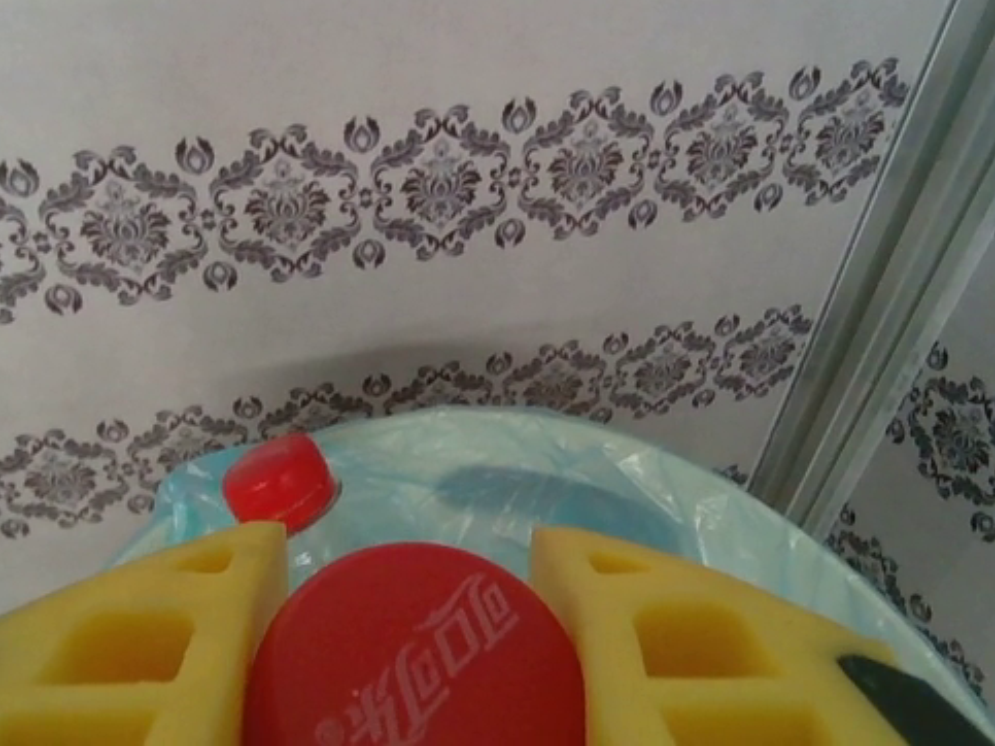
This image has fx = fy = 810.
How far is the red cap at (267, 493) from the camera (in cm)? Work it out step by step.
Physical size: about 3.0 cm
Endpoints: (231, 512), (325, 465)
Apparent size = sqrt((325 - 231)^2 + (512 - 465)^2) = 105 px
Distance from the camera = focal length * physical size / apparent size = 810 * 3.0 / 105 = 23.1 cm
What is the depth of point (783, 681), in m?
0.062
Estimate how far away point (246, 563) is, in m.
0.081
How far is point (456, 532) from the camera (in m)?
0.291
